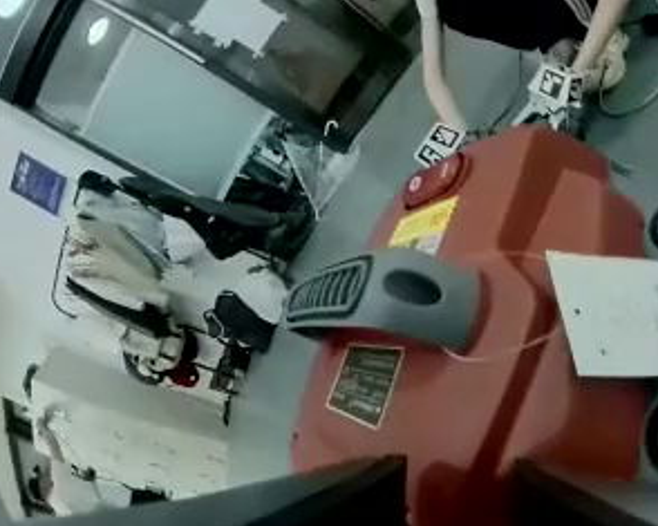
Depth estimate for point 294,160, please. Answer in feet. No need to be exact. Say it as you would aloud.
Eight feet

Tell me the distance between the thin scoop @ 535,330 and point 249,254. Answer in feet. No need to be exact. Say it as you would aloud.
Thin scoop not found

Check whether the camera can see a grey handle. Answer yes or no.
Yes

Point to a white sheet.
634,318

